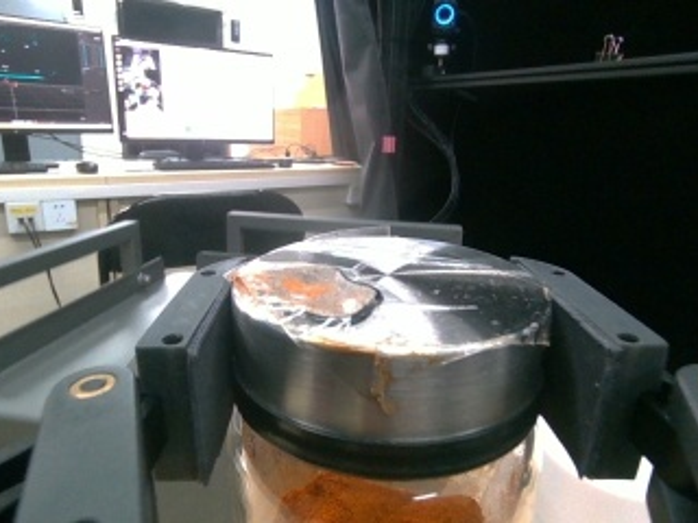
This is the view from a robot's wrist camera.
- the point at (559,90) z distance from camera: 1.31m
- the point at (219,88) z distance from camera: 1.82m
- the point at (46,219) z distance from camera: 1.33m
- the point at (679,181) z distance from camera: 1.14m
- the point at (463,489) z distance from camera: 0.07m
